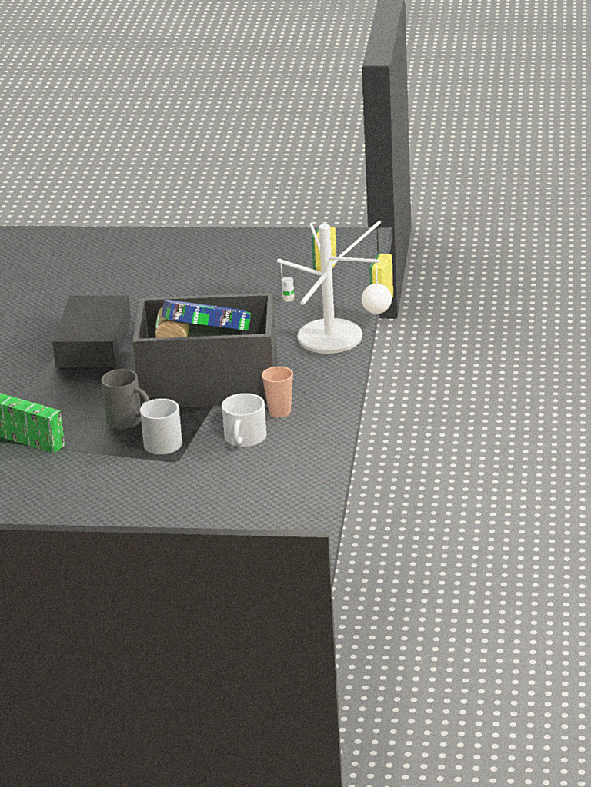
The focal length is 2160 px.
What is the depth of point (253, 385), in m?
4.732
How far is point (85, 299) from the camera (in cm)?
507.3
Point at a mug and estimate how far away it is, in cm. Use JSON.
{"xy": [161, 426], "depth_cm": 456.3}
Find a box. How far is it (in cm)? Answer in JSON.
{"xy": [205, 314], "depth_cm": 472.9}
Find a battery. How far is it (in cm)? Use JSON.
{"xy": [288, 289], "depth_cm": 491.3}
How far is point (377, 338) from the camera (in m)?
6.435
